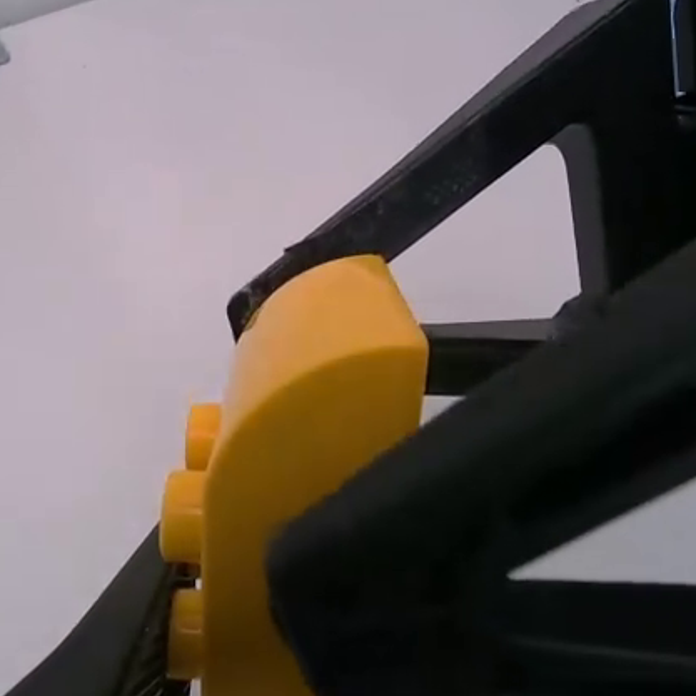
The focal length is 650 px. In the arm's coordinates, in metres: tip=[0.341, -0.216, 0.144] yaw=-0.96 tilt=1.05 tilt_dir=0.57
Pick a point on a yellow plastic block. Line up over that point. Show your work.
Yellow plastic block: pixel (309, 408)
Going straight down, the gripper lands at: (276, 548)
Offset right in the picture ~ 0.000 m
Offset up in the picture ~ 0.002 m
Picture right, in the arm's axes = (cos(yaw), sin(yaw)) = (cos(-0.96), sin(-0.96)) = (0.574, -0.819)
Picture up, in the arm's axes = (-sin(yaw), cos(yaw)) = (0.819, 0.574)
Move = offset right * picture right + offset up * picture up = 0.000 * (0.574, -0.819) + 0.002 * (0.819, 0.574) = (0.002, 0.001) m
New position = tip + move = (0.341, -0.216) + (0.002, 0.001) = (0.343, -0.215) m
Distance to move = sqrt(0.002**2 + 0.001**2) = 0.002 m
Lined up before moving (within 0.02 m)? 0.002 < 0.02, so yes
